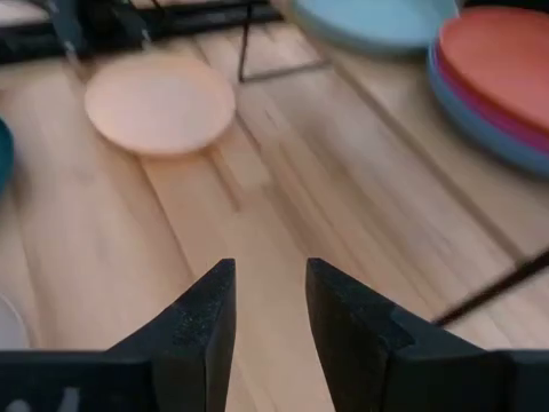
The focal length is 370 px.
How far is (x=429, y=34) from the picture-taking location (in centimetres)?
36.9

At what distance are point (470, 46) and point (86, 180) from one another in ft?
1.29

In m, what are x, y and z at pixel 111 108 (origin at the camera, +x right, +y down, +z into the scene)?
(-0.209, -0.125, 0.460)

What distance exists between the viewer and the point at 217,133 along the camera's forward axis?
46.7 cm

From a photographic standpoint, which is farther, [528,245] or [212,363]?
[528,245]

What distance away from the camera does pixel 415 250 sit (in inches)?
16.64

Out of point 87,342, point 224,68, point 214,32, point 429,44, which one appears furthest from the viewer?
point 214,32

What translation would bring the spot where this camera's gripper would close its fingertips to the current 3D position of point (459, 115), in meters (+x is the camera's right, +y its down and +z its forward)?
(0.138, -0.088, 0.183)

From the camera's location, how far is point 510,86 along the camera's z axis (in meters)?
0.30

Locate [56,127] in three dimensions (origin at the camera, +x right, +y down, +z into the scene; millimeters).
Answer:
(-262, -94, 425)

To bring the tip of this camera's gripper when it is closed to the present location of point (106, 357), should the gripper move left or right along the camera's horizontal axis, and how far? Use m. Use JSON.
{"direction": "left", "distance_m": 0.017}

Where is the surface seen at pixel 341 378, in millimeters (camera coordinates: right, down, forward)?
(15, 38, 83)

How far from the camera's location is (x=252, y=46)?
59.7 cm

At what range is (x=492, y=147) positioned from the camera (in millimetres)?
284

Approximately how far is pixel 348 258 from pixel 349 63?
0.632 feet

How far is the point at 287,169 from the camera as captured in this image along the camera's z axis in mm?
456

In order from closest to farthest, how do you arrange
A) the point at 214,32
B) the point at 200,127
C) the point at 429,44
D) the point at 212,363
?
the point at 212,363 < the point at 429,44 < the point at 200,127 < the point at 214,32

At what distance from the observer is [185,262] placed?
359mm

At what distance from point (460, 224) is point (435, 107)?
18.2 cm

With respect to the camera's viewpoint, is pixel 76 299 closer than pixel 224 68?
Yes

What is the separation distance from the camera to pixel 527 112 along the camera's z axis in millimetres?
267

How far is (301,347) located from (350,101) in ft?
1.21

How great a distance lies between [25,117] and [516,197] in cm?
50.8

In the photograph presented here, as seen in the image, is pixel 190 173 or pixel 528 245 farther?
pixel 190 173

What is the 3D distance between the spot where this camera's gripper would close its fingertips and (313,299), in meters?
0.01

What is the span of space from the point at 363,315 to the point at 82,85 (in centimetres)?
51.9

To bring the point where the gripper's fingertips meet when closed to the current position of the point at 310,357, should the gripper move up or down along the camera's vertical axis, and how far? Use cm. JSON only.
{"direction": "down", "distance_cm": 11.5}
